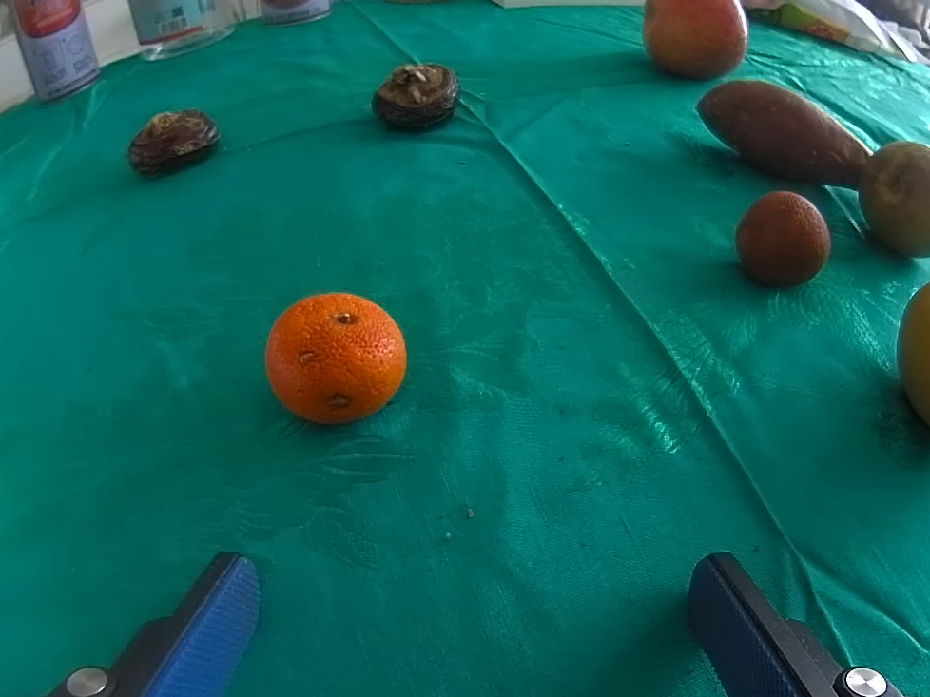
- How far should the jaws open to grab the orange near x=335, y=356? Answer in centimetres.
= 3
- Which is the more faraway one, the brown sweet potato near x=768, y=124 or the orange near x=335, y=356?
= brown sweet potato
